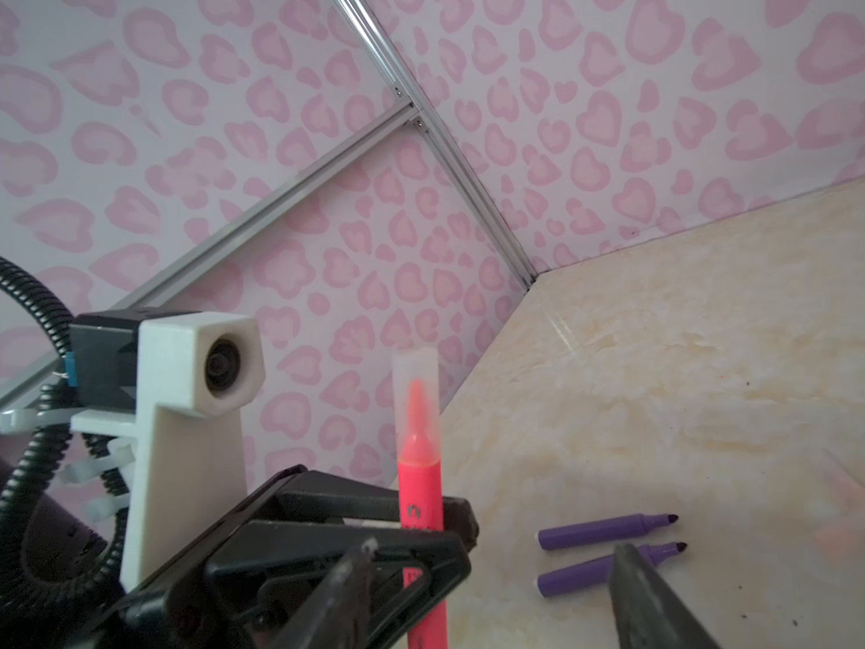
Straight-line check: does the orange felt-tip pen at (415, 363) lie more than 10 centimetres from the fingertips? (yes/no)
no
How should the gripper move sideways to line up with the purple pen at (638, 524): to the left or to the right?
right
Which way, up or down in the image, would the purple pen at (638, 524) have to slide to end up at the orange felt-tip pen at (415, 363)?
up
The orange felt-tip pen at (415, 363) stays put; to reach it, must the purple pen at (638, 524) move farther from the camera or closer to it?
closer
